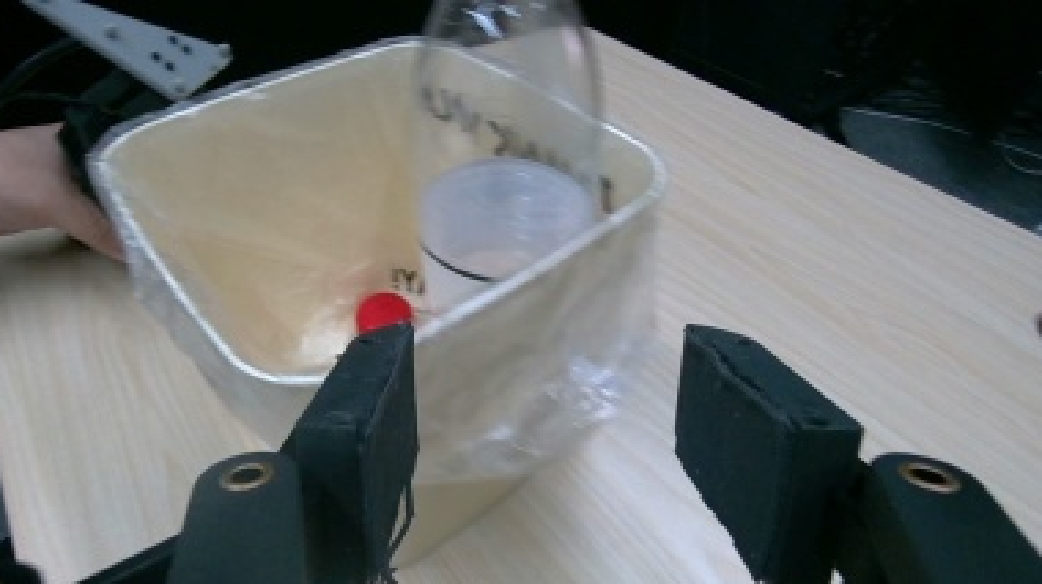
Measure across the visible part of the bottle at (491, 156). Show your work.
Actual size ≈ 5.4 cm
Endpoints: (415, 156), (596, 156)
Size in pixels = 596 - 415 = 181 px
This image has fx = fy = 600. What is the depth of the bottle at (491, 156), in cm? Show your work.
Distance = focal length * actual size / size in pixels = 600 * 5.4 / 181 = 17.9 cm
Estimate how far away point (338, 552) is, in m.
0.073
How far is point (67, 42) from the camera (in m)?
0.307
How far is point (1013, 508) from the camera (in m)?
0.273
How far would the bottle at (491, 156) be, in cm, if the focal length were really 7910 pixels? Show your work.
Distance = focal length * actual size / size in pixels = 7910 * 5.4 / 181 = 236.0 cm
